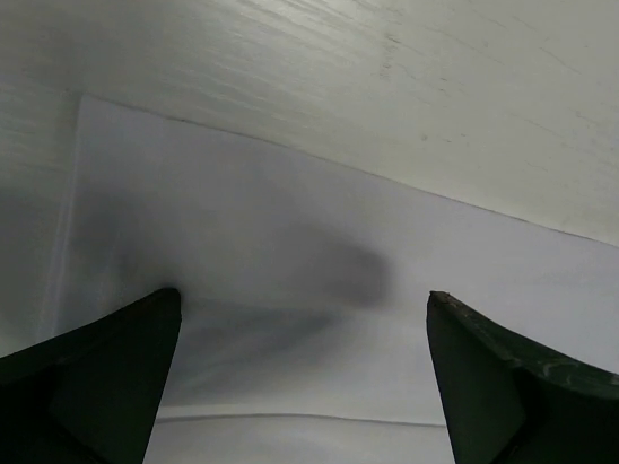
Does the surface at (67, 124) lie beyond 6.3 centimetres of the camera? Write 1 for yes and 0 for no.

1

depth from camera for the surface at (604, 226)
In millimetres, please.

Approximately 205 millimetres.

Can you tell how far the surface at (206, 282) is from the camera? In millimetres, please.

Approximately 154 millimetres.

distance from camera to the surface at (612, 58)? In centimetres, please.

Approximately 16.1 centimetres.

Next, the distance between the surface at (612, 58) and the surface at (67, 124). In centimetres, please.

Approximately 18.3 centimetres.

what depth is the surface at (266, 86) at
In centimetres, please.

Approximately 12.8 centimetres.

